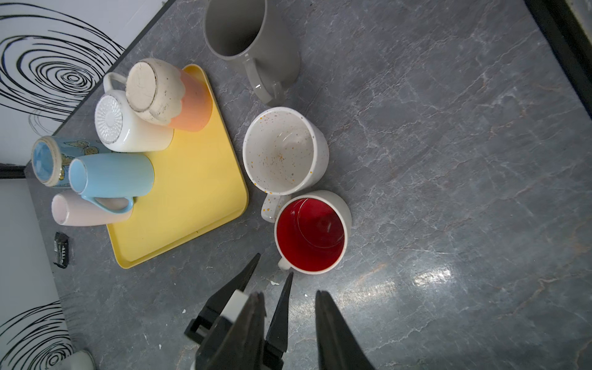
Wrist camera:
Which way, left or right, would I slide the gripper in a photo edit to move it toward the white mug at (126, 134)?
Left.
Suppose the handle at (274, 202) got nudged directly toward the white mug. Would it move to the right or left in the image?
Left.
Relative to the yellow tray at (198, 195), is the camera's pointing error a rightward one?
Yes.
